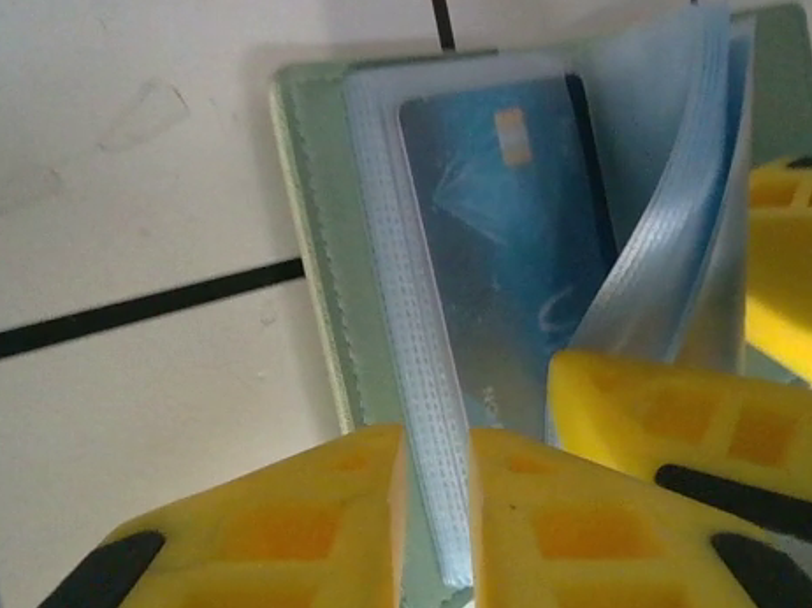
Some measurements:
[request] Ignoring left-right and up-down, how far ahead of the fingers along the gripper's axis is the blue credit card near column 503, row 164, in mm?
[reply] Around 58 millimeters.
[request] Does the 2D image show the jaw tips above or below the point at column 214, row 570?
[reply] Above.
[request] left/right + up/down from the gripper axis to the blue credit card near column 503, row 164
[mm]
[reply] 14 millimeters to the right, then 19 millimeters up.
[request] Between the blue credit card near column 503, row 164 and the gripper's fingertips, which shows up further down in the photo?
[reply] The gripper's fingertips.
